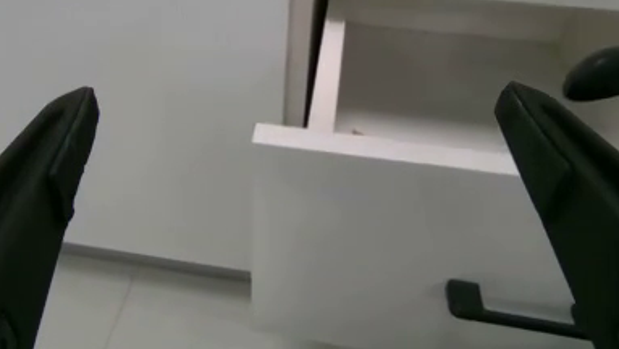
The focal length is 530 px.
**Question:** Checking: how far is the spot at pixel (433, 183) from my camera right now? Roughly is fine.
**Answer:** approx. 0.31 metres

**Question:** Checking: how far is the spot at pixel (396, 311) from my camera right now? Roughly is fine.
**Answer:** approx. 0.41 metres

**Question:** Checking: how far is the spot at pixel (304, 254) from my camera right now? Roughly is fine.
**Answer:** approx. 0.37 metres

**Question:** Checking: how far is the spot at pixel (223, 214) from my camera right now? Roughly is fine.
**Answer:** approx. 0.63 metres

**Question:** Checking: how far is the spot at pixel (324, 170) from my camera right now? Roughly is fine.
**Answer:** approx. 0.31 metres

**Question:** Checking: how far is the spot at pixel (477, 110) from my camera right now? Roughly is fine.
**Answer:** approx. 0.60 metres

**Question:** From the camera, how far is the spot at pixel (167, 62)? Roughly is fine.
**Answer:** approx. 0.49 metres

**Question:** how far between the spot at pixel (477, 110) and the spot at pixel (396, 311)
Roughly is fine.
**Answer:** approx. 0.28 metres

